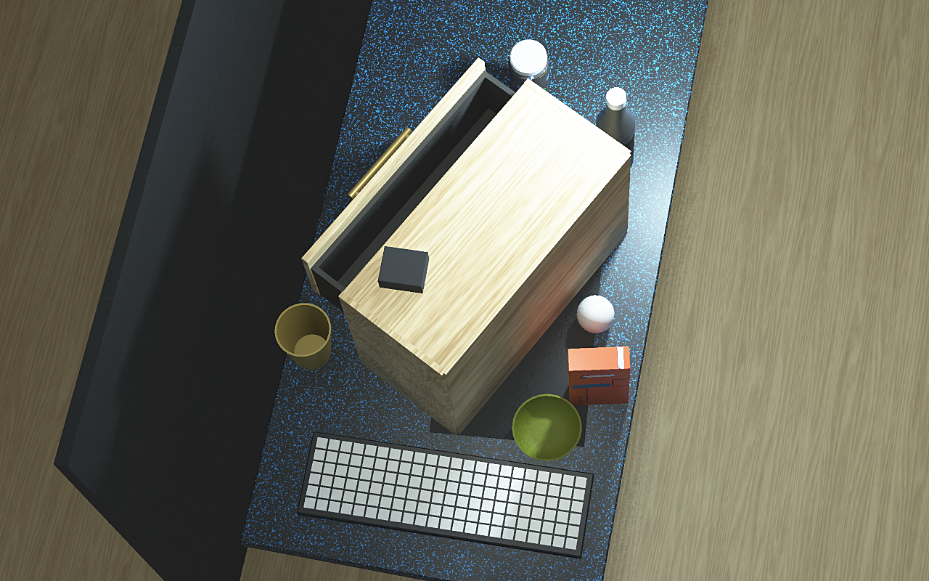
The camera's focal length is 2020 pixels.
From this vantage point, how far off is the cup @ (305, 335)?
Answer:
10.3 feet
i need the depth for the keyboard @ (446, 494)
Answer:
10.0 feet
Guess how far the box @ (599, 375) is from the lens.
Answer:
9.7 feet
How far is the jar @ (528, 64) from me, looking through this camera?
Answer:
10.4 feet
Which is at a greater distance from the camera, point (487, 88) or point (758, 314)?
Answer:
point (758, 314)
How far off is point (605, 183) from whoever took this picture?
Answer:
9.5 feet
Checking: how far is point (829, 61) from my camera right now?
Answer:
14.1 feet
